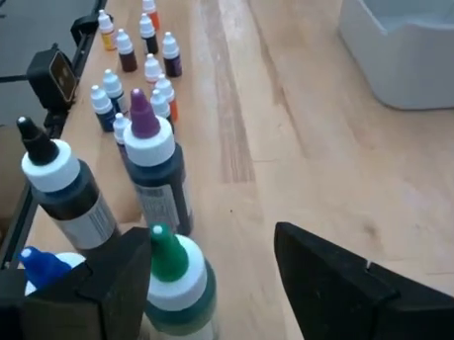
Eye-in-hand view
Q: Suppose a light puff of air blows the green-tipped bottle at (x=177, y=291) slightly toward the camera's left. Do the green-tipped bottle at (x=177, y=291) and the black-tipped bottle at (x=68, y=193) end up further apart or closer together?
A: Closer together.
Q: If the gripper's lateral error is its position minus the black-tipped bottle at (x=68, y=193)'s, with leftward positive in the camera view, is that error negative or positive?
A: Negative.
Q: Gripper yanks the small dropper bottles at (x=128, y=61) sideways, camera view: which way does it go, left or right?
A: Right.
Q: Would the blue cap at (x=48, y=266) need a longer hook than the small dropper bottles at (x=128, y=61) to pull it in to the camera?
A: No.
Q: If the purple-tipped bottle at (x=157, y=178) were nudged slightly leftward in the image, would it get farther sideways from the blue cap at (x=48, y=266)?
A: No.
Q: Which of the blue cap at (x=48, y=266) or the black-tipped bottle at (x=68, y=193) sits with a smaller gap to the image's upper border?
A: The black-tipped bottle.
